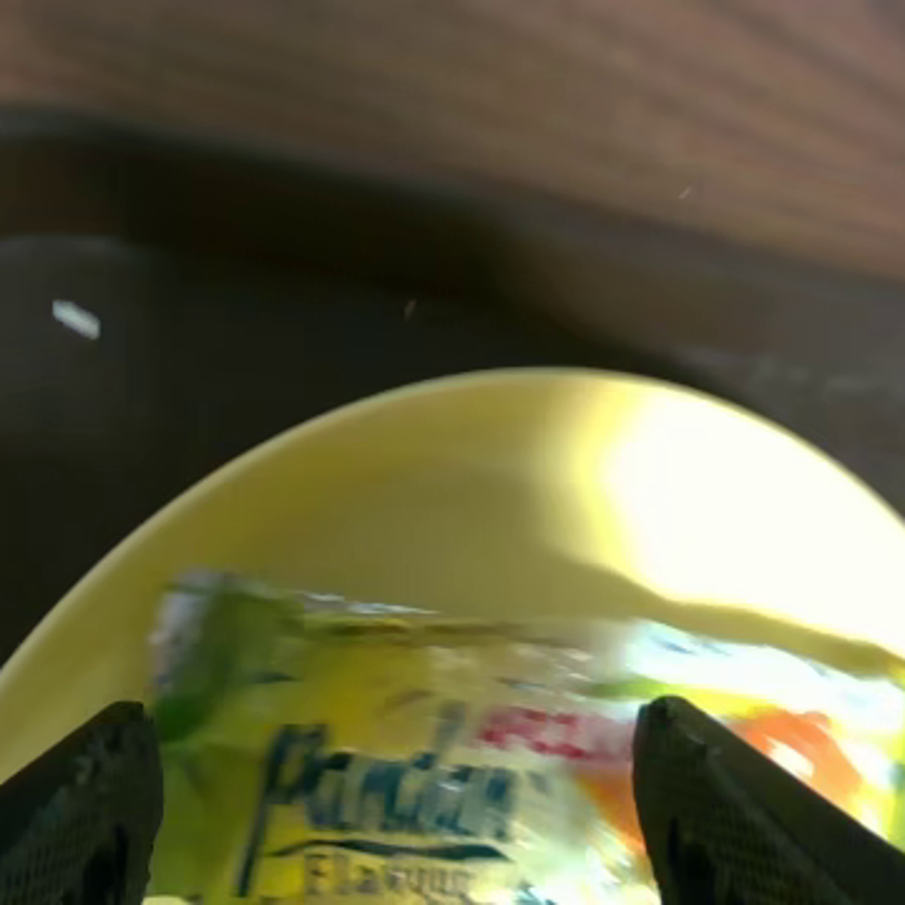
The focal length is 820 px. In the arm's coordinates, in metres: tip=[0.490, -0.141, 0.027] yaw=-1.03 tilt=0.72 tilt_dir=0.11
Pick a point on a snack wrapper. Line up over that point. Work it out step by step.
Snack wrapper: at (398, 740)
Going straight down, the gripper lands at: (346, 725)
Gap right in the picture ≈ 0.008 m
Gap up in the picture ≈ -0.002 m
Picture right, in the arm's axes = (cos(yaw), sin(yaw)) = (cos(-1.03), sin(-1.03)) = (0.515, -0.857)
Picture up, in the arm's axes = (-sin(yaw), cos(yaw)) = (0.857, 0.515)
Move = gap right × picture right + gap up × picture up = 0.008 × (0.515, -0.857) + (-0.002) × (0.857, 0.515) = (0.002, -0.008) m
Target = tip + move = (0.490, -0.141) + (0.002, -0.008) = (0.492, -0.149) m
Length of the move = √(0.002² + (-0.008)²) = 0.008 m
Lined up before the move (within 0.02 m)? 0.008 < 0.02, so yes
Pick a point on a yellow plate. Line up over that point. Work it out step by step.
Yellow plate: at (516, 491)
Going straight down, the gripper lands at: (346, 725)
Gap right in the picture ≈ 0.027 m
Gap up in the picture ≈ 0.033 m
Picture right, in the arm's axes = (cos(yaw), sin(yaw)) = (cos(-1.03), sin(-1.03)) = (0.515, -0.857)
Picture up, in the arm's axes = (-sin(yaw), cos(yaw)) = (0.857, 0.515)
Move = gap right × picture right + gap up × picture up = 0.027 × (0.515, -0.857) + 0.033 × (0.857, 0.515) = (0.042, -0.006) m
Target = tip + move = (0.490, -0.141) + (0.042, -0.006) = (0.532, -0.147) m
Length of the move = √(0.042² + (-0.006)²) = 0.042 m
Lined up before the move (within 0.02 m)? 0.042 ≥ 0.02, so no
